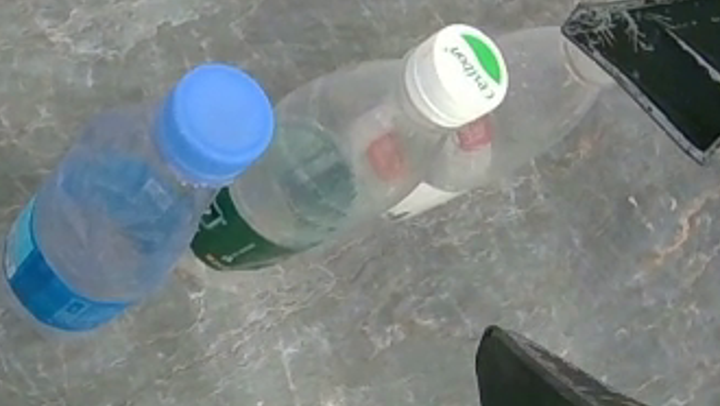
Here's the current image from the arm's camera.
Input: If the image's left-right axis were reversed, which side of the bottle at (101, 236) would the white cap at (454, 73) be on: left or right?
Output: left
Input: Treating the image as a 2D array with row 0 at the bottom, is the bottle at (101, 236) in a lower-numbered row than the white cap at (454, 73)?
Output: yes
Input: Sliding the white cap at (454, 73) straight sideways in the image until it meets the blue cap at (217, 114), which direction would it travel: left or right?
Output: left
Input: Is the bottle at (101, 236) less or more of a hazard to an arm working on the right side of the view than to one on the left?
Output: less
